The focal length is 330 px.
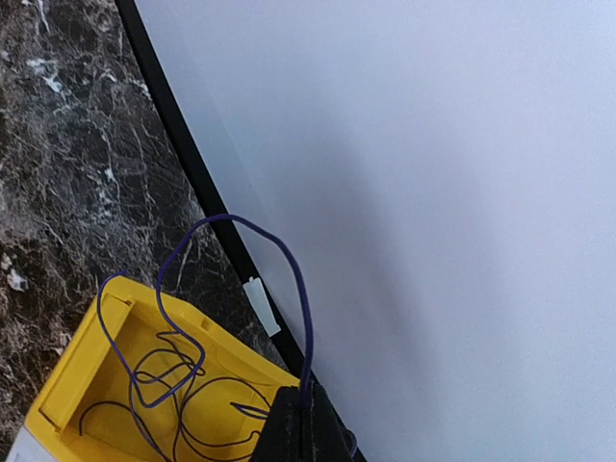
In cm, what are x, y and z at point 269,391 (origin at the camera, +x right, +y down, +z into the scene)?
(-2.5, 13.8, 26.3)

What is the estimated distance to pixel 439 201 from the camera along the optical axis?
0.201 m

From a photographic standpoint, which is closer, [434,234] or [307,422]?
[307,422]

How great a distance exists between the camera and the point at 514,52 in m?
0.136

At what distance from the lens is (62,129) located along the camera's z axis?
8.06 inches

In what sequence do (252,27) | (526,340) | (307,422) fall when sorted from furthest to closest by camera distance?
(252,27), (526,340), (307,422)

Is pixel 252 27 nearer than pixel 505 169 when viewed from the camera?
No

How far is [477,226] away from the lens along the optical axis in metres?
0.191

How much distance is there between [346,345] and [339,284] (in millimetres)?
72

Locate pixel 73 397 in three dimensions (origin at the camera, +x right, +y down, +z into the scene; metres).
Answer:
(-0.129, 0.095, 0.142)

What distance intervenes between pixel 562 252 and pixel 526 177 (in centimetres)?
5.5

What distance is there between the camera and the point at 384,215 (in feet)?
0.750

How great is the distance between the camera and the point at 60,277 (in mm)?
189

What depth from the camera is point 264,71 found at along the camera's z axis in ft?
0.766

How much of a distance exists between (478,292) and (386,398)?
0.172 m

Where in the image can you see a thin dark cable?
[308, 337]

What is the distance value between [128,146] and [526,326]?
343mm

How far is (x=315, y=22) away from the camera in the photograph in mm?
194
